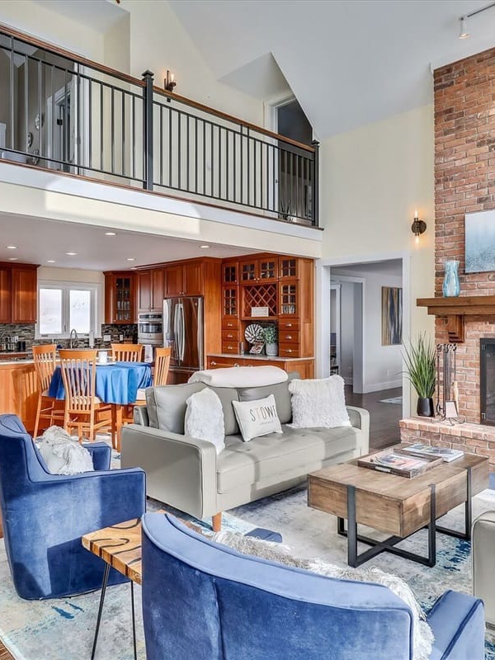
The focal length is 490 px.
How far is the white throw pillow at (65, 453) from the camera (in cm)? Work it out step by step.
Opposite edges: (38, 451), (90, 452)
True span ≈ 25.7 cm
Apparent span = √((90 − 38)² + (452 − 451)²) = 52 px
Distance = focal length × true span ÷ apparent span = 490 × 25.7 ÷ 52 = 242.2 cm
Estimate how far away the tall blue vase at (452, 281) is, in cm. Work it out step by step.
Opposite edges: (449, 260), (451, 297)
True span ≈ 37.8 cm
Apparent span = √((451 − 449)² + (297 − 260)²) = 37 px
Distance = focal length × true span ÷ apparent span = 490 × 37.8 ÷ 37 = 500.6 cm
